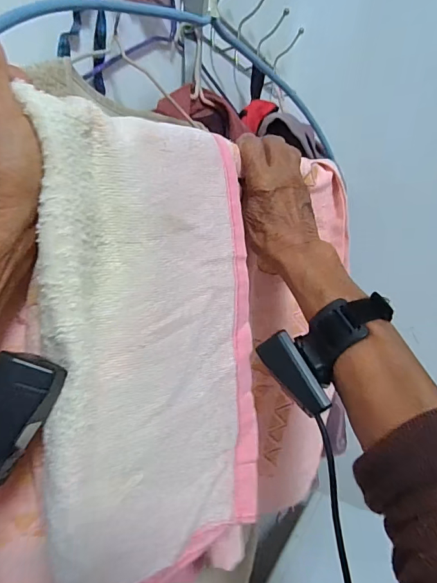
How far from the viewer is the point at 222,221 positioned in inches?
12.84

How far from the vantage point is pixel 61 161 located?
212 mm

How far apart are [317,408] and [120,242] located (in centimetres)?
19.0

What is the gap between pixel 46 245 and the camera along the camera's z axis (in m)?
0.213

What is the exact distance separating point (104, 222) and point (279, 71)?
791mm

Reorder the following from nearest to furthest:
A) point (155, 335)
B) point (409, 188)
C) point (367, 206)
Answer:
point (155, 335)
point (409, 188)
point (367, 206)

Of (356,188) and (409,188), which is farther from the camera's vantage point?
(356,188)

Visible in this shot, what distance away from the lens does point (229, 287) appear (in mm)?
329

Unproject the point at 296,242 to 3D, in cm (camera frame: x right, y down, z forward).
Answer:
(6.5, -4.2, 34.0)

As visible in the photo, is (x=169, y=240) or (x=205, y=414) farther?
(x=205, y=414)

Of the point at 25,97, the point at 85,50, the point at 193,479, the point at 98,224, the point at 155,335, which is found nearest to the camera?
the point at 25,97

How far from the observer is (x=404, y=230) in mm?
987

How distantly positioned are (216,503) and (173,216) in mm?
232

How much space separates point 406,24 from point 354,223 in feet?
1.524

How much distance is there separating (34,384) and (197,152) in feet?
0.672

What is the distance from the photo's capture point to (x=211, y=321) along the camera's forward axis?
319 millimetres

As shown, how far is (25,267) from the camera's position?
231mm

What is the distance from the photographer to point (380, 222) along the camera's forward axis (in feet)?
3.425

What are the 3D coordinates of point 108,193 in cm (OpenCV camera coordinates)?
(-6.9, -6.1, 25.1)

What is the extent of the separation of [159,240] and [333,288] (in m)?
0.140

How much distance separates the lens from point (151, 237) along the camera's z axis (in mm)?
263

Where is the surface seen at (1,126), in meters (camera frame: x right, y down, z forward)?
(-0.108, -0.082, 0.199)

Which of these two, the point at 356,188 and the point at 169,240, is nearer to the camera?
the point at 169,240
